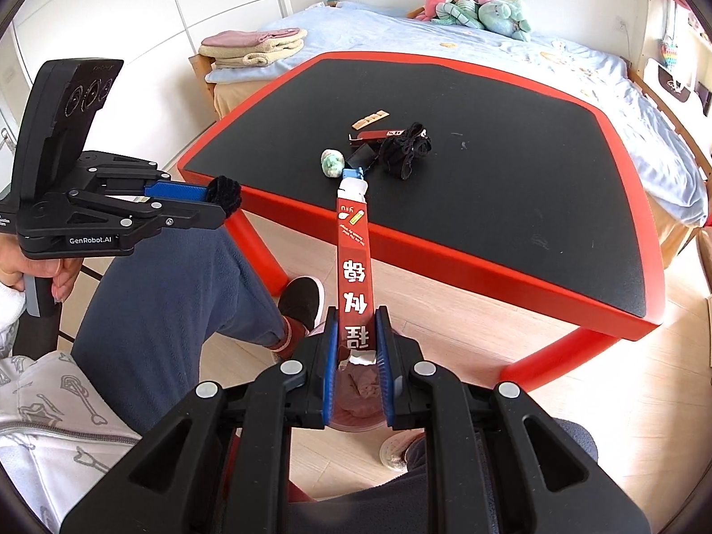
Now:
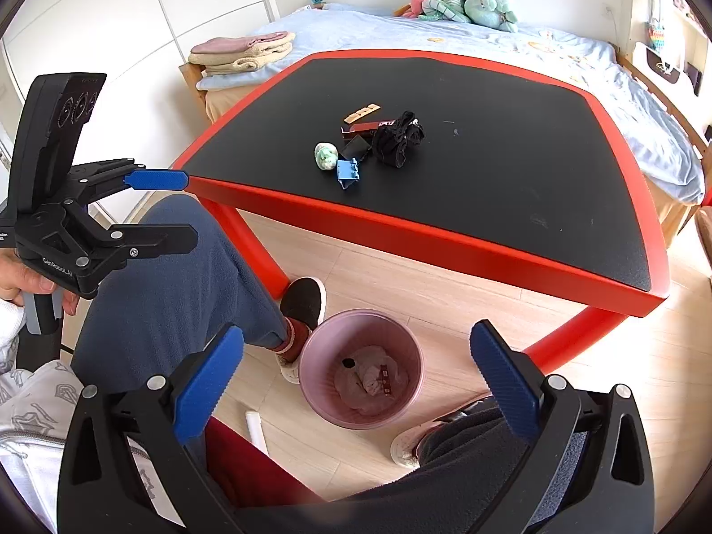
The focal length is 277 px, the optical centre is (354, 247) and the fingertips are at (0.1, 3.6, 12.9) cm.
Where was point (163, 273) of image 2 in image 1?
[166, 269]
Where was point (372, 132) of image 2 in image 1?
[380, 141]
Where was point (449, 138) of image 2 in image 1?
[457, 151]
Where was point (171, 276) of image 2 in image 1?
[173, 273]
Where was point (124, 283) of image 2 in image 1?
[127, 274]
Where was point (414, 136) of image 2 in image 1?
[421, 148]
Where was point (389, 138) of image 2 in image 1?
[396, 149]
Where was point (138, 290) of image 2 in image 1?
[141, 282]
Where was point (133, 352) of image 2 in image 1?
[134, 344]
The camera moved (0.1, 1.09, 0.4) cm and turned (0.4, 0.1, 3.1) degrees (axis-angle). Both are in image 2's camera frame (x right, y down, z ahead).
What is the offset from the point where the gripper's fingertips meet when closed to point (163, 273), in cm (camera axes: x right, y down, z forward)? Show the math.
In image 1: (166, 269)
Lens distortion: too large to triangulate
Depth by eye ≈ 23.0 cm
Right of the camera ≈ -19.2 cm
Down from the camera ≈ 2.6 cm
Offset = (right, down, depth) − fingertips = (-19.2, 2.6, 23.0) − (0.1, 3.6, 12.9) = (-19.3, -1.0, 10.1) cm
Between the fingers? no
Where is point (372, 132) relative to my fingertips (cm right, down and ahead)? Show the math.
In image 1: (380, 141)
Lens distortion: too large to triangulate
Depth by eye ≈ 31.3 cm
Right of the camera ≈ 2.2 cm
Down from the camera ≈ -13.9 cm
Offset = (right, down, depth) − fingertips = (2.2, -13.9, 31.3) − (0.1, 3.6, 12.9) = (2.1, -17.5, 18.4) cm
Between the fingers? no
